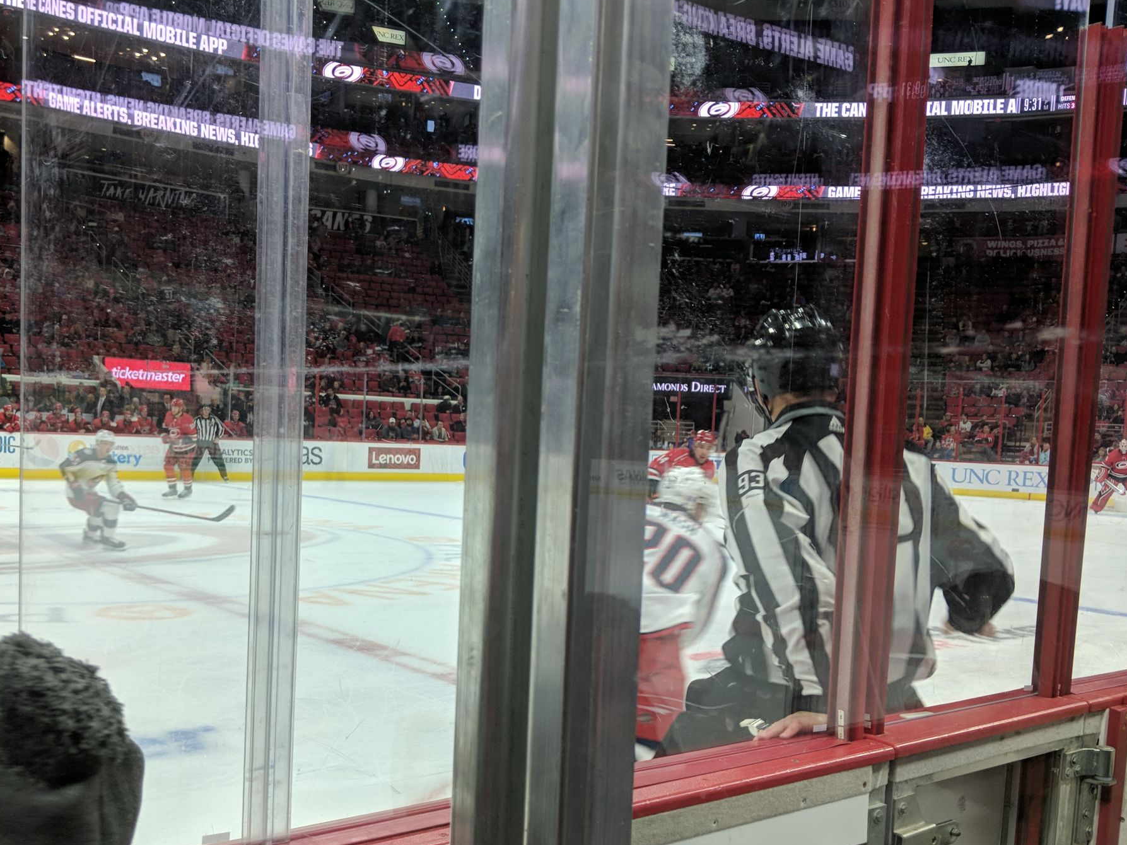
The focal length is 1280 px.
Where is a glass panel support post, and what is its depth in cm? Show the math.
Pixel: (1078, 350)
Endpoints: (1051, 695), (1105, 28)
Size in the image = √((1105 − 1051)² + (695 − 28)²) = 669 px
Physical size ≈ 148.5 cm
Distance from the camera = focal length × physical size / size in the image = 1280 × 148.5 / 669 = 284.1 cm
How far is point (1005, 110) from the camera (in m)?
2.711
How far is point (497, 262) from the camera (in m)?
1.380
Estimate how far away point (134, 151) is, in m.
1.705
